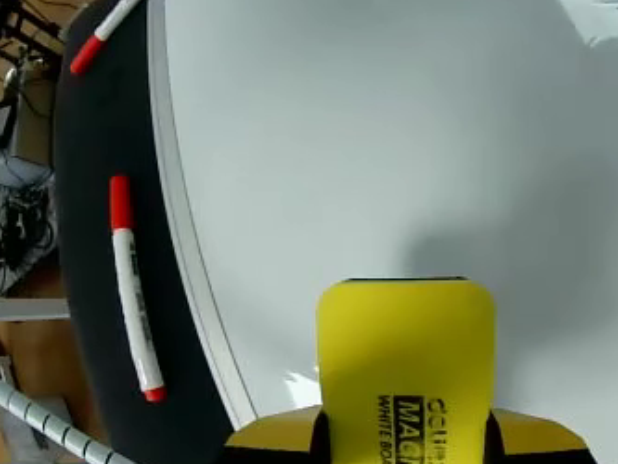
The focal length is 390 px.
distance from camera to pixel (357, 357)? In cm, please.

about 9.4 centimeters

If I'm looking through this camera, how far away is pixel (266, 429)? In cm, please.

about 8.8 centimeters

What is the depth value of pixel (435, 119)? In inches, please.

about 7.2 inches

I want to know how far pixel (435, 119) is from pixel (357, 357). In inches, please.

about 5.3 inches

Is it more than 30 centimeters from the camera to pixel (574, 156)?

no

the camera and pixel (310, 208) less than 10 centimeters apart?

no

